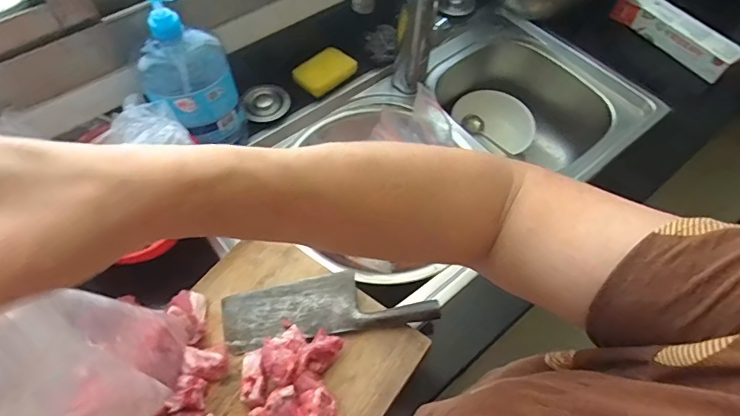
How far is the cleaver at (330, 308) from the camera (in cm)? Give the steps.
Endpoints: (223, 338), (437, 301)
True size ≈ 27.5 cm
Apparent size = sqrt((437 - 223)^2 + (338 - 301)^2) = 217 px
Focal length ≈ 450 px
Distance from the camera = focal length * true size / apparent size = 450 * 27.5 / 217 = 57.0 cm
